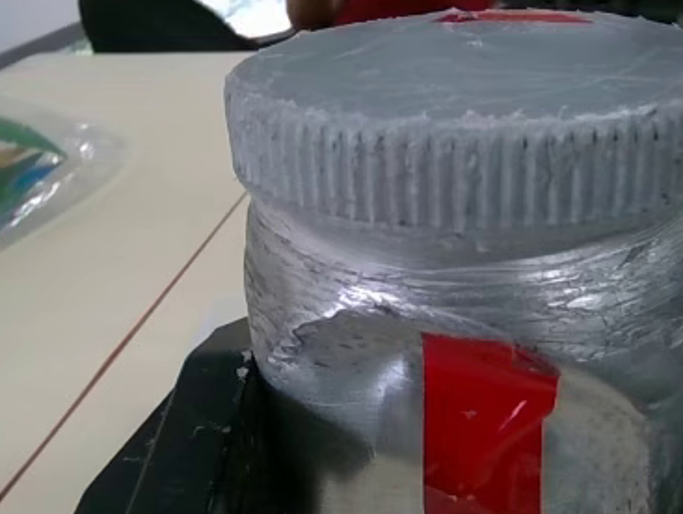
Question: What's the depth to the jar @ (479, 440)? A rough figure will do.
Answer: approximately 63 mm

Question: Guess how far pixel (443, 486) is from the lens. A rough figure will do.
Answer: approximately 66 mm

Question: What's the camera's distance to pixel (520, 509)? A rough figure will do.
Answer: approximately 65 mm

Question: What's the distance between the jar @ (479, 440) and pixel (328, 82)? A rough figure will do.
Answer: approximately 34 mm

Question: What's the depth of pixel (542, 237) in this frame? A rough figure will do.
Answer: approximately 56 mm

